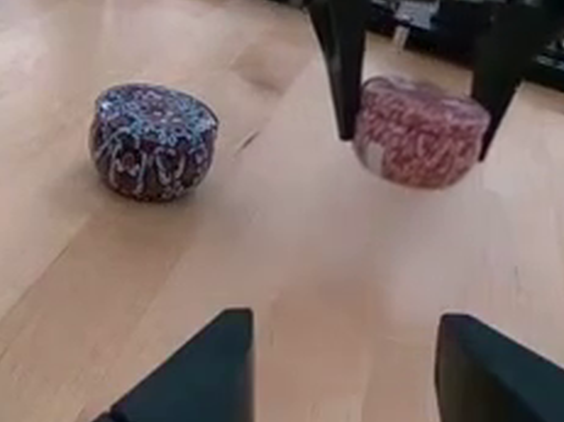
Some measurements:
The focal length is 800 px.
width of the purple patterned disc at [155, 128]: 5.9 centimetres
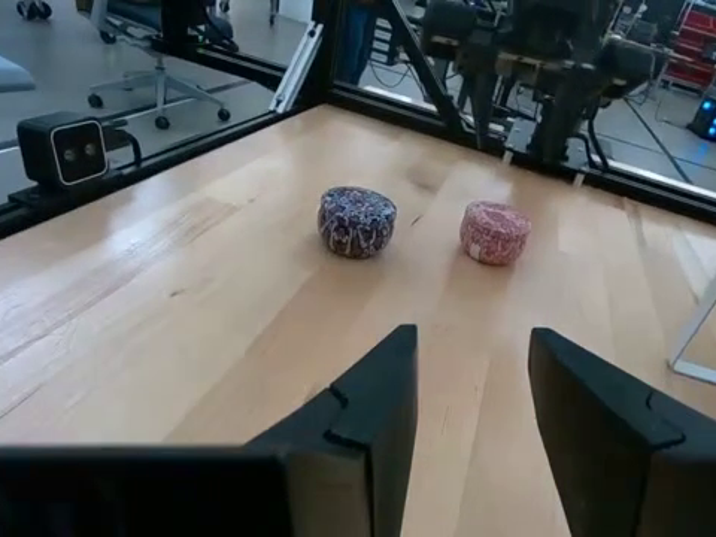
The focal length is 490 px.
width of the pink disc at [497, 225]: 5.6 centimetres
